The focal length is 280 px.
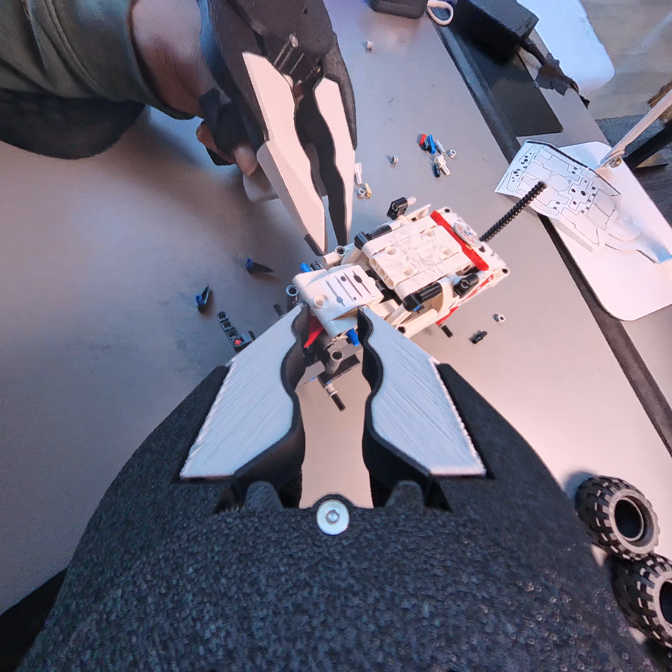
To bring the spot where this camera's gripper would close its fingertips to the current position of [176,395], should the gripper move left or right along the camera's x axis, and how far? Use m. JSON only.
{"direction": "left", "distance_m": 0.118}

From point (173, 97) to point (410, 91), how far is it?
285 mm

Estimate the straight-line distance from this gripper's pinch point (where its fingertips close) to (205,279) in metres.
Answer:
0.143

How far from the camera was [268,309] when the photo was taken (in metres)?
0.240

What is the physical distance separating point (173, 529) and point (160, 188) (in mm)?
292

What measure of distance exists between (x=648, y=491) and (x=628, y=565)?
74 millimetres

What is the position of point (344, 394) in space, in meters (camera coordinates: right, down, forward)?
(0.007, 0.048, 0.230)

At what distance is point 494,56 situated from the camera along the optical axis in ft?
1.298

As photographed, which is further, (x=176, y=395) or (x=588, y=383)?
(x=588, y=383)

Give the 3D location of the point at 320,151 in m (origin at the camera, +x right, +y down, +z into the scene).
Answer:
(-0.010, -0.120, 0.183)

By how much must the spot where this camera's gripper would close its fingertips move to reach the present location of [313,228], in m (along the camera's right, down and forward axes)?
(-0.013, -0.050, 0.018)

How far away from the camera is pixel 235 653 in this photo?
0.124 feet

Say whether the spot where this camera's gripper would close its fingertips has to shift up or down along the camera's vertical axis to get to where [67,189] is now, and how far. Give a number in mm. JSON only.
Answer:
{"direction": "up", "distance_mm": 109}

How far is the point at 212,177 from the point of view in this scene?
0.872ft

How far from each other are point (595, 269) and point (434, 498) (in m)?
0.378

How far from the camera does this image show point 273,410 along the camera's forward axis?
78mm

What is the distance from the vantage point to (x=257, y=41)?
150 millimetres

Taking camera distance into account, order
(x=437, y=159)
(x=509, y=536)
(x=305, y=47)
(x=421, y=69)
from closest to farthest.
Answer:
(x=509, y=536) < (x=305, y=47) < (x=437, y=159) < (x=421, y=69)

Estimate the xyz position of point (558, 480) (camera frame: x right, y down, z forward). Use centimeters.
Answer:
(18.9, 12.3, 24.0)

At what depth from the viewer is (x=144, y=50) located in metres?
0.183

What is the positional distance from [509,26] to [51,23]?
49.9 centimetres

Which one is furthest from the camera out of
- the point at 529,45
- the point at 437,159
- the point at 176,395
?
the point at 529,45

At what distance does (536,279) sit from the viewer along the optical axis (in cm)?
29.7

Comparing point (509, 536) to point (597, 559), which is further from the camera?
point (597, 559)

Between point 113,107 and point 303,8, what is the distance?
0.659ft

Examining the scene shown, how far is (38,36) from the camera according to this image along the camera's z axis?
7.28 inches

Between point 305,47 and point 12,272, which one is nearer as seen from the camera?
point 305,47
